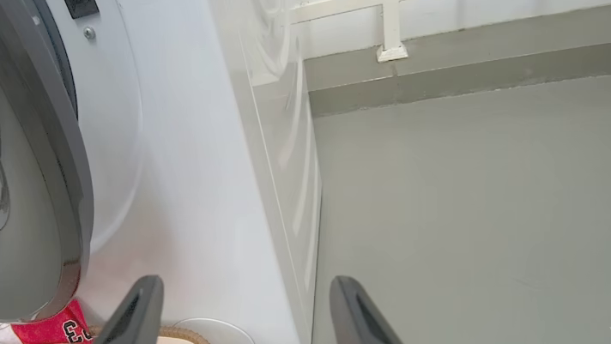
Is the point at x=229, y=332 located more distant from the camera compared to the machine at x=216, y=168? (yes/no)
yes
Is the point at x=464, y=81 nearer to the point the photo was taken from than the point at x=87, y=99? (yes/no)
no
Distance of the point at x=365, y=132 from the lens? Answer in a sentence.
The point at x=365, y=132 sits about 1.136 meters away.
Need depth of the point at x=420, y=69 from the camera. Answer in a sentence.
It's about 1.204 meters away.
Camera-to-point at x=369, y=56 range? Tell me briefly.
Roughly 1.362 meters.
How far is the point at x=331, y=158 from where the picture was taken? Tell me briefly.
Maybe 1.059 meters.
